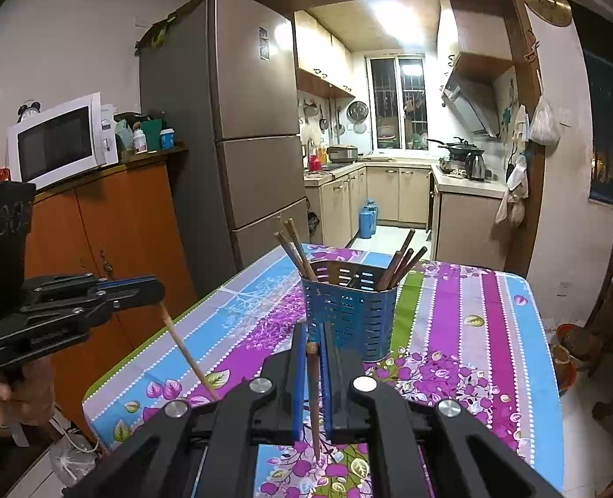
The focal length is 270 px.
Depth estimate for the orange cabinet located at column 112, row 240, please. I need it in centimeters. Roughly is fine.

78 centimeters

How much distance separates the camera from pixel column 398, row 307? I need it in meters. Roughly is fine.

0.53 meters

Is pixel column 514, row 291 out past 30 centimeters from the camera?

yes

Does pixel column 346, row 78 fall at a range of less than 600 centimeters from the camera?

yes

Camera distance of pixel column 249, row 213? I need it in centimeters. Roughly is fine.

109 centimeters

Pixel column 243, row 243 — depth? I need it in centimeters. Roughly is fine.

108 centimeters

